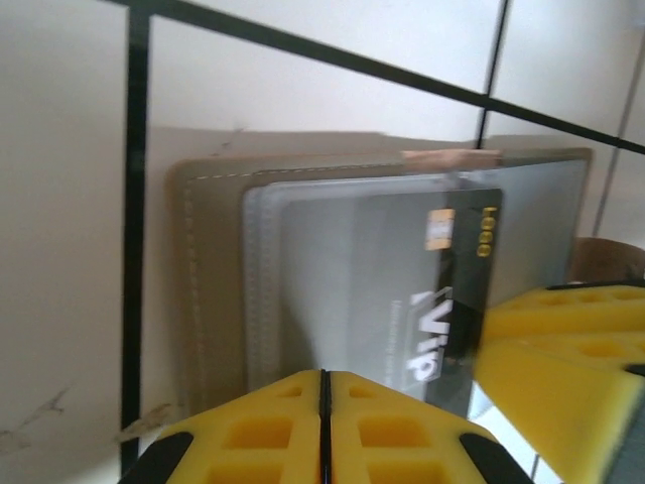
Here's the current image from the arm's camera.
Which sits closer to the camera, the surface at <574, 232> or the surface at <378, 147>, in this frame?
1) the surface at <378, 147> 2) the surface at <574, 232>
1) the surface at <378, 147>
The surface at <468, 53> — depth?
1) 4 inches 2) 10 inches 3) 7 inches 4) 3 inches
1) 4 inches
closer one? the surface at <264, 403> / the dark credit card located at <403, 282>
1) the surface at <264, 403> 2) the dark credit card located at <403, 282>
1) the surface at <264, 403>
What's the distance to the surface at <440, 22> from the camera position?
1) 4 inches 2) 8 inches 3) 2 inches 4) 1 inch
1) 4 inches
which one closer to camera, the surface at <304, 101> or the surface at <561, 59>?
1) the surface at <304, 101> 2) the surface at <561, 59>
1) the surface at <304, 101>
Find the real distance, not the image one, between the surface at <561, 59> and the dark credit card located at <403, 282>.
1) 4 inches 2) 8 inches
1) 4 inches
